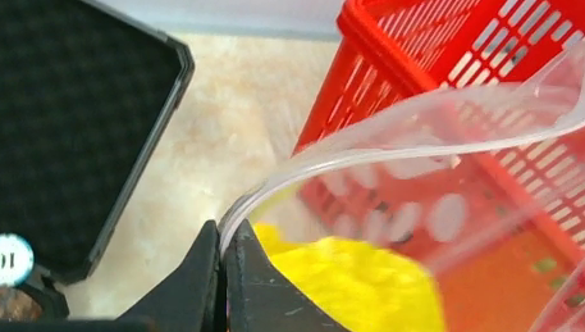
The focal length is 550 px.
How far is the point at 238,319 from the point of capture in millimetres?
82

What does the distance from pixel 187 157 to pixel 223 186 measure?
0.166 ft

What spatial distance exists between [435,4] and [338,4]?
24.9cm

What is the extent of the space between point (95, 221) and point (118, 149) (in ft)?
0.20

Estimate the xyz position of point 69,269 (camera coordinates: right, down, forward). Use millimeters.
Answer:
(-174, 81, 415)

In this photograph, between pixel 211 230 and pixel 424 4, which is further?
pixel 424 4

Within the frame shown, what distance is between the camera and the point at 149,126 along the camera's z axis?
429 millimetres

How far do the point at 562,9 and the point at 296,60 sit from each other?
0.31 metres

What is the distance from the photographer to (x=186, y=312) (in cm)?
8.3

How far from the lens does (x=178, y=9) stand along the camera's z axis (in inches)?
27.59

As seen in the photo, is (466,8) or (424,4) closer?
(424,4)

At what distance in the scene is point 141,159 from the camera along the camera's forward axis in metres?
0.42

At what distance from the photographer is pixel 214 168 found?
1.952 feet

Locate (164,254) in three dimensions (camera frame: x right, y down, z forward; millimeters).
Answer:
(-123, 84, 519)

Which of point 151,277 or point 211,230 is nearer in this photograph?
point 211,230

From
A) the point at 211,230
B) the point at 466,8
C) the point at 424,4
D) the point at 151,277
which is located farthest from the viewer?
the point at 466,8

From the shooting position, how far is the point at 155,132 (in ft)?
1.37

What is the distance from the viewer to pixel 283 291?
0.10 m

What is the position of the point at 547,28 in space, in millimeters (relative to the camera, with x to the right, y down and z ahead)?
(276, -150, 637)

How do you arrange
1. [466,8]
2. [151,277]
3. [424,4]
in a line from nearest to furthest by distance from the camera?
[151,277], [424,4], [466,8]

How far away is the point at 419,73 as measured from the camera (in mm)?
413

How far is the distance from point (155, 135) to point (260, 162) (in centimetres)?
21.8

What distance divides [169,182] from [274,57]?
25.3 cm
